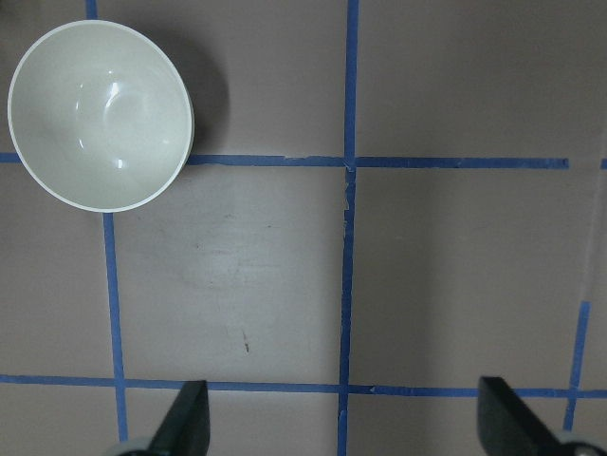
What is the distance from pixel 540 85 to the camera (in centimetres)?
40.1

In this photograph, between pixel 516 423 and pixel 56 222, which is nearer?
pixel 516 423

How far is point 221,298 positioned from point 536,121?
348mm

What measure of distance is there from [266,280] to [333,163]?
135 millimetres

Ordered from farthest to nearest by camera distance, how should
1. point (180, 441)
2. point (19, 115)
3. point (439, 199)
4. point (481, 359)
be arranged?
point (481, 359), point (439, 199), point (19, 115), point (180, 441)

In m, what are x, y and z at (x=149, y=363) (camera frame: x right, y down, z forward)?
(-0.167, 0.142, 0.468)

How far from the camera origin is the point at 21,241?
1.463 ft

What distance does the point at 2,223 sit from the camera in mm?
443

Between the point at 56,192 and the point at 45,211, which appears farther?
the point at 45,211

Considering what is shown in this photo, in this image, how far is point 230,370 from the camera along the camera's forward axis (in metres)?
0.466

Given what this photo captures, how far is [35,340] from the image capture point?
0.467 m

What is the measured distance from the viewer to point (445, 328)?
1.475ft

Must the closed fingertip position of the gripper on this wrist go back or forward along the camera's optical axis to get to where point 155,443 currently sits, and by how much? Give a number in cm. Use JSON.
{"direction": "back", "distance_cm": 4.9}

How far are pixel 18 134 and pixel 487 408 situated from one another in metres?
0.391

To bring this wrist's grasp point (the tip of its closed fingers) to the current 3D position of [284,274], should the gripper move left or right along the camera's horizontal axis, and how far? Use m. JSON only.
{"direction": "left", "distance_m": 0.035}

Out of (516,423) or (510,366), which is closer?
(516,423)

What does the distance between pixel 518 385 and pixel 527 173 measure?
0.220 m

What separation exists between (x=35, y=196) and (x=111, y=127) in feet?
0.359

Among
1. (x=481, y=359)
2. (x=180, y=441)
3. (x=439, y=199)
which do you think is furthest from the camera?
(x=481, y=359)

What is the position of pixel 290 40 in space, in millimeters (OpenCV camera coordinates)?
(-14, -172, 401)

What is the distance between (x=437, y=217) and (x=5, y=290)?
449mm

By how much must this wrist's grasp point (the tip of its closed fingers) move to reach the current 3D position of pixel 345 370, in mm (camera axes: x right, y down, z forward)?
(29, 91, 302)

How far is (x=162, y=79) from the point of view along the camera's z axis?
1.259ft

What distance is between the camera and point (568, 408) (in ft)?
1.518

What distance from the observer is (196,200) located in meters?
0.433

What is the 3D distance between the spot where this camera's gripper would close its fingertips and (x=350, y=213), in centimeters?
28.1

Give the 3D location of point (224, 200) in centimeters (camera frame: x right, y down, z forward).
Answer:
(-8.0, -2.8, 43.2)
